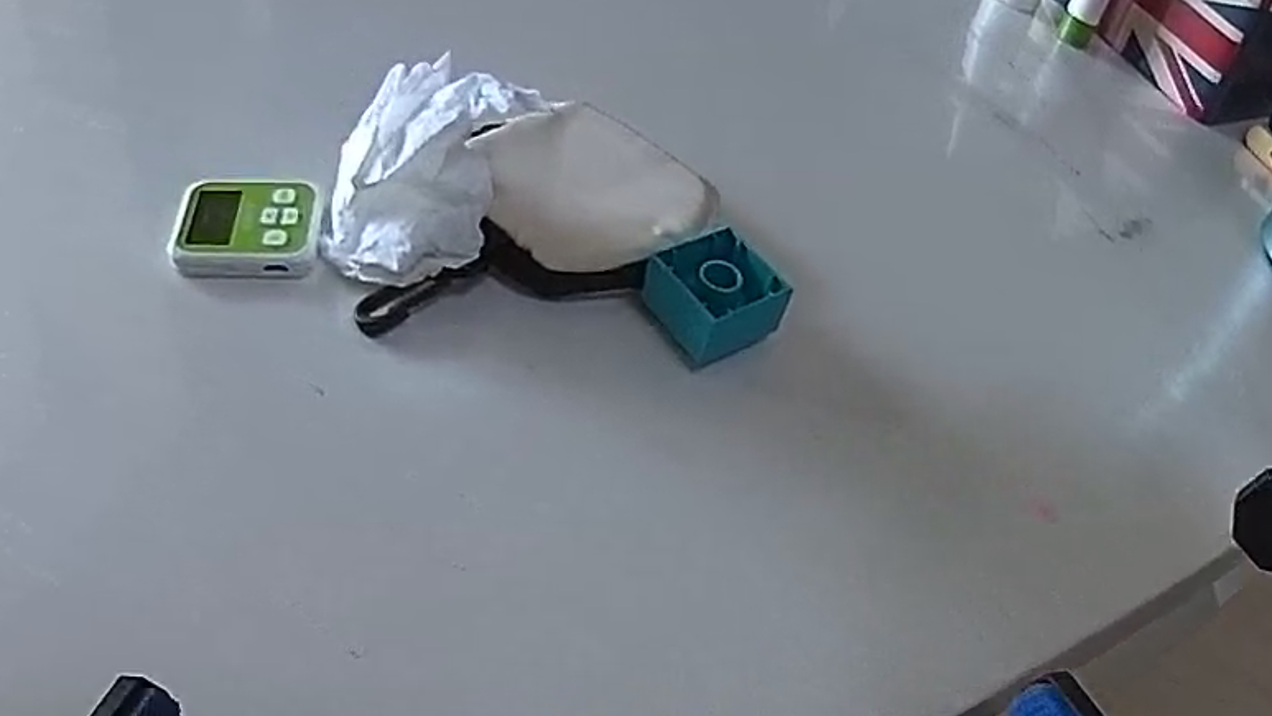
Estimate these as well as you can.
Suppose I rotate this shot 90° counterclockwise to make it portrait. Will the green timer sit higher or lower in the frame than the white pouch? lower
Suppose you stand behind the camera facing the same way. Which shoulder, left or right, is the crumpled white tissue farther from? right
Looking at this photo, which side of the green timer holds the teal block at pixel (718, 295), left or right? right
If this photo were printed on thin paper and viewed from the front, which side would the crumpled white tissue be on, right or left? left
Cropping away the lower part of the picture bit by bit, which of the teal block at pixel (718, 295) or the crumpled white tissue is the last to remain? the crumpled white tissue
